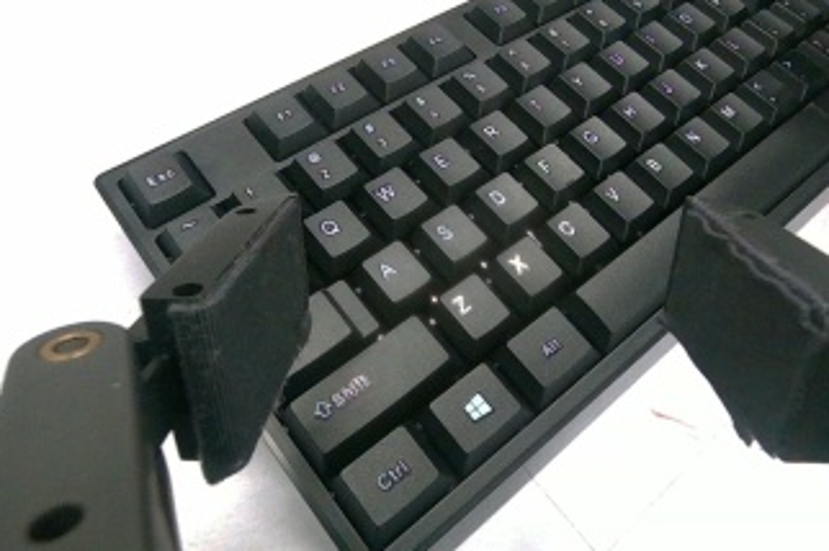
### If x runs from the photo's left edge rightward, is the Shift key at <348, 408>'s x minus the space bar's x positive?
no

### If a bug swapped left and right in a detector, which object would it wrongly call the left one, the space bar or the Shift key at <348, 408>?
the space bar

